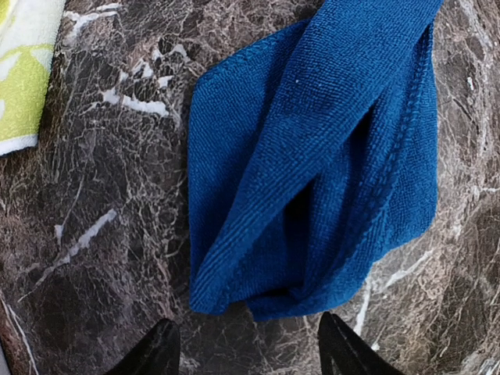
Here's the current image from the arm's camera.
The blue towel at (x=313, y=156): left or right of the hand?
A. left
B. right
B. right
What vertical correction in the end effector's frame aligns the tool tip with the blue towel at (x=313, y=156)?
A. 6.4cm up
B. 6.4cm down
A. 6.4cm up
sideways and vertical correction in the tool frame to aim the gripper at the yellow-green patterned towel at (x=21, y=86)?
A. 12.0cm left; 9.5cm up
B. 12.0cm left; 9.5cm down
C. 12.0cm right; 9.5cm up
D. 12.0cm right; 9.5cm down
A. 12.0cm left; 9.5cm up
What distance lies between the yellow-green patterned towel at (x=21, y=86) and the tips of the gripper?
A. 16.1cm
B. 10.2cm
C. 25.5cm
A. 16.1cm
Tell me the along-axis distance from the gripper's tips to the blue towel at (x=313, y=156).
1.3cm
